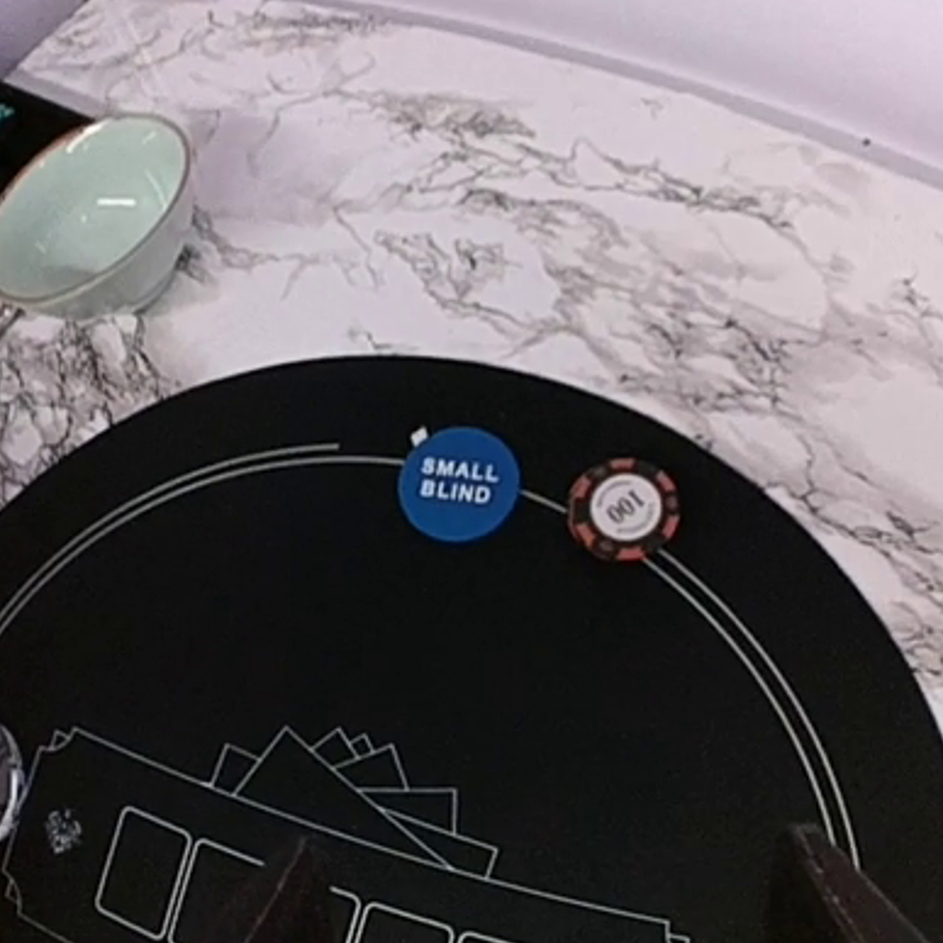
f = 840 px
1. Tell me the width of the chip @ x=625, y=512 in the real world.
4.1 cm
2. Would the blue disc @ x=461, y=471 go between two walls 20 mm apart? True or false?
False.
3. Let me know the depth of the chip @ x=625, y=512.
I'd estimate 31.1 cm.
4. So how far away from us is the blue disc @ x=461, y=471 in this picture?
The depth is 33.5 cm.
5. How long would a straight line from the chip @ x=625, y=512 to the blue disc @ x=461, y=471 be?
It comes to 6.9 cm.
